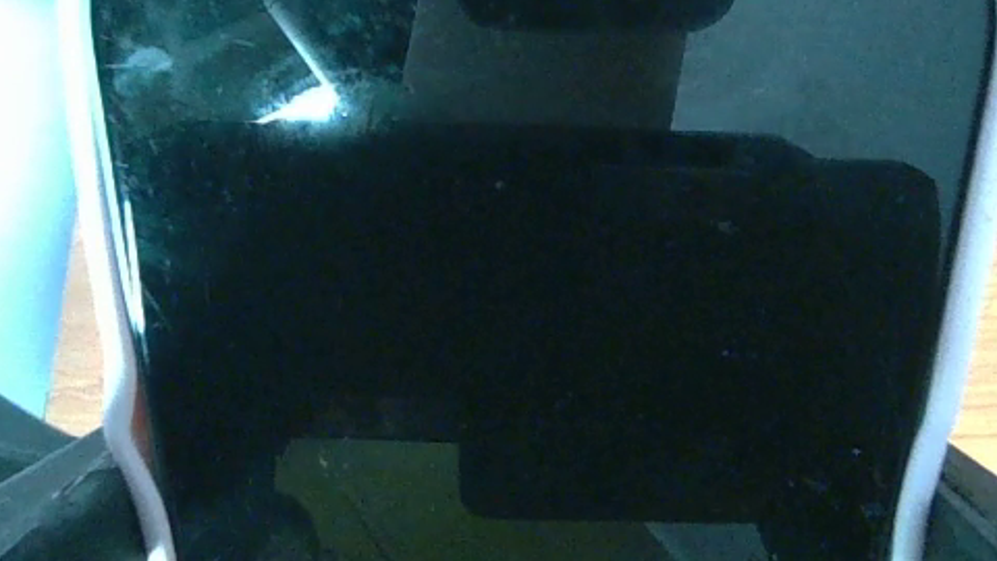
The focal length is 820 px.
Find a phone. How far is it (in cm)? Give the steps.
Pixel: (543, 171)
Opposite edges: (88, 246), (991, 246)
Size in pixels = 991 - 88 = 903 px
Real size ~ 7.4 cm
Depth = focal length * real size / size in pixels = 820 * 7.4 / 903 = 6.7 cm
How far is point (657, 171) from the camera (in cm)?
6.6
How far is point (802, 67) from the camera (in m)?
0.06
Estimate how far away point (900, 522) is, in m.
0.07
